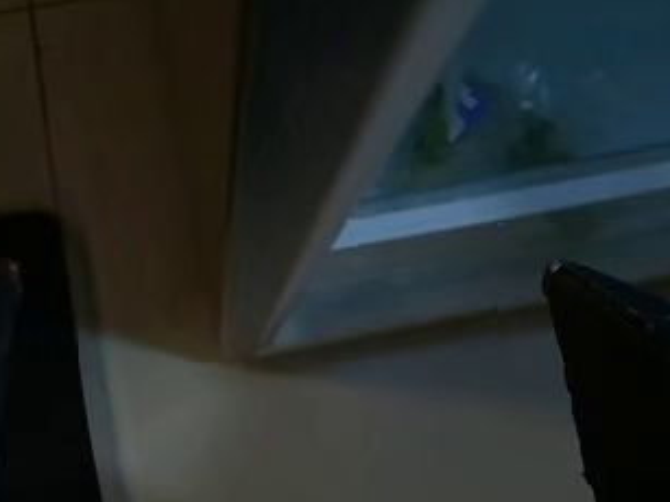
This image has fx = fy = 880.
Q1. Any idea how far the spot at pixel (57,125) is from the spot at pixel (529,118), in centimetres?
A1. 36.0

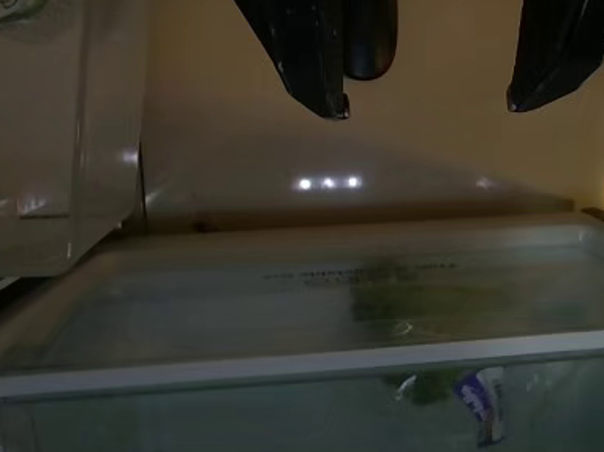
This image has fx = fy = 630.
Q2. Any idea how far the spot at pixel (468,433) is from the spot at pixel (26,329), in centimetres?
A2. 34.5

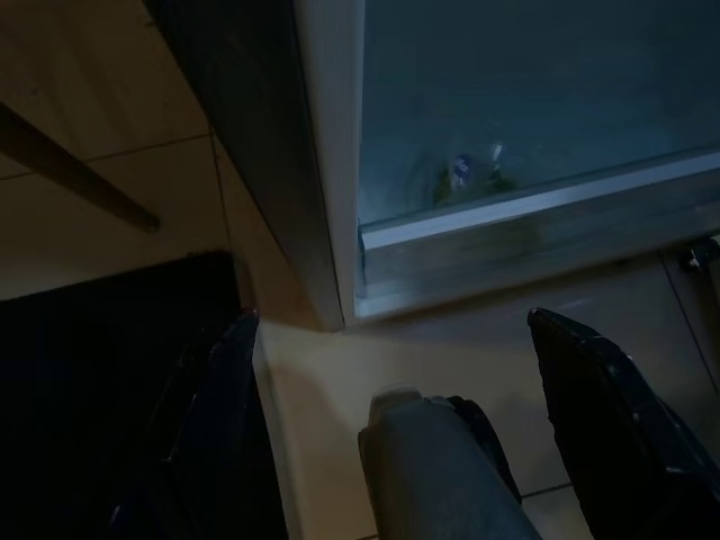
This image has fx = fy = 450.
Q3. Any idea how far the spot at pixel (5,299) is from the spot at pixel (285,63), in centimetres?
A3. 68.1

